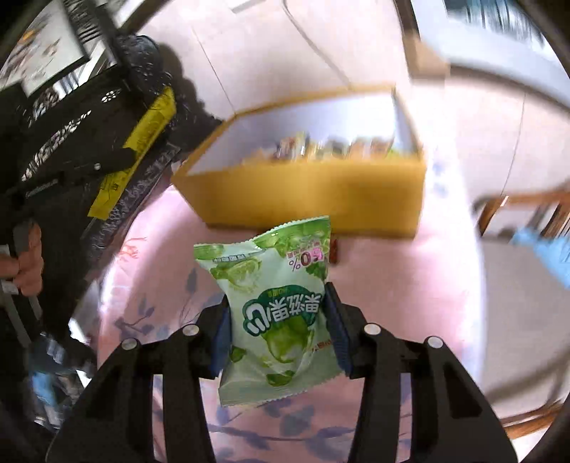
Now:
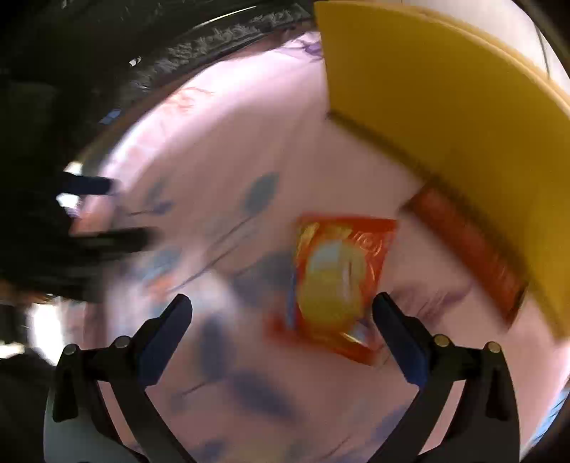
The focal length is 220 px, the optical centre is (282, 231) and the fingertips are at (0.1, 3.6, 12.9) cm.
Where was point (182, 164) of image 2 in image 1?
[149, 285]
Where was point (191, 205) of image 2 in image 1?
[164, 303]
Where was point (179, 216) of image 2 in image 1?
[159, 312]
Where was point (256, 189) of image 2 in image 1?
[190, 278]
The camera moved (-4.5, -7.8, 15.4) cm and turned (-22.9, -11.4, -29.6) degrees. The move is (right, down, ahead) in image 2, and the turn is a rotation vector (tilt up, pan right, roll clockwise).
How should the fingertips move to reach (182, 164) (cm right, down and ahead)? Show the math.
Same point in image 1: (149, 285)
Lens distortion: too large to triangulate
Depth by eye ≈ 19.9 cm
Right of the camera ≈ -10.2 cm
Down from the camera ≈ -6.8 cm
From the fingertips = (right, down, depth) - fingertips = (-10.2, -6.8, 19.9) - (0.1, 3.6, 12.9) = (-10.3, -10.4, 7.0) cm
Is that point where the fingertips would close? no
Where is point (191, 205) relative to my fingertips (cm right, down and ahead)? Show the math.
Same point in image 1: (164, 303)
Lens distortion: too large to triangulate
Depth by eye ≈ 17.0 cm
Right of the camera ≈ -7.5 cm
Down from the camera ≈ -2.1 cm
From the fingertips = (right, down, depth) - fingertips = (-7.5, -2.1, 17.0) - (0.1, 3.6, 12.9) = (-7.6, -5.7, 4.1) cm
Is that point where the fingertips would close? no
